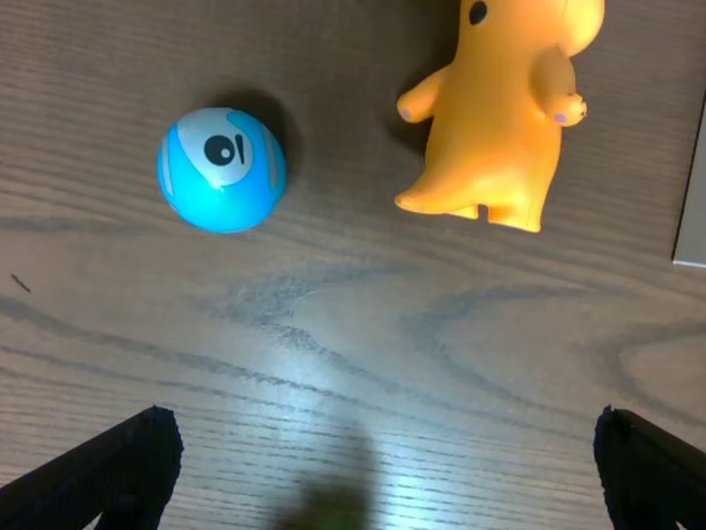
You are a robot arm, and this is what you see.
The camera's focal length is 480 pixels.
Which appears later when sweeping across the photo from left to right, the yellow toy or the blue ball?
the yellow toy

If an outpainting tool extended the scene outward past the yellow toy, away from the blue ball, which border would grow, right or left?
right

